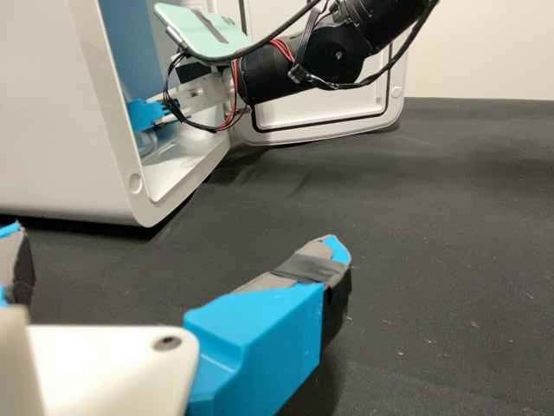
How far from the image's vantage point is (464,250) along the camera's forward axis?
1.079 feet

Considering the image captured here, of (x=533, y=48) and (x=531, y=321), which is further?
(x=533, y=48)

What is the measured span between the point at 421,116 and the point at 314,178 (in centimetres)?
29.8

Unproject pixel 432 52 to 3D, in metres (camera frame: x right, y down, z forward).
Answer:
(0.290, -0.289, 0.722)

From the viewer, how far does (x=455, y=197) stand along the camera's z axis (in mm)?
412

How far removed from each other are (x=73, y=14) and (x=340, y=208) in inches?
11.13

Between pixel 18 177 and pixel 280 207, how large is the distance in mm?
250

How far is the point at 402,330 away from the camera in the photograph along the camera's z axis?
0.847 feet

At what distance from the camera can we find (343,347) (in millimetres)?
248

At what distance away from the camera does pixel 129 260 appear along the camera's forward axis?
35.2cm

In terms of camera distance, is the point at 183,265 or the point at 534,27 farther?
the point at 534,27

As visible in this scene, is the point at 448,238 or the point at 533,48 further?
the point at 533,48

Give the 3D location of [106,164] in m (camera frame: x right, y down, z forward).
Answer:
(-0.141, -0.038, 0.328)

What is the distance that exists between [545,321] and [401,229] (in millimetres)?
134

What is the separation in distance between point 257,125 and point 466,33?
421mm

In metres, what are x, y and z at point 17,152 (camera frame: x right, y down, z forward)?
(-0.226, -0.050, 0.346)

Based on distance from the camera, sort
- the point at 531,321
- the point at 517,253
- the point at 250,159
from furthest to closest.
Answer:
the point at 250,159 → the point at 517,253 → the point at 531,321

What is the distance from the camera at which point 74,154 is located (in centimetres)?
33.1

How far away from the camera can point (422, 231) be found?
359 millimetres

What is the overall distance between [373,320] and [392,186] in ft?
0.702

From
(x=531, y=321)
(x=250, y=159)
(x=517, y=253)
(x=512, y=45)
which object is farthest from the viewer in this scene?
(x=512, y=45)

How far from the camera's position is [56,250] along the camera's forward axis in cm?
37.5

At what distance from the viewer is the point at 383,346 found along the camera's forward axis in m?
0.248
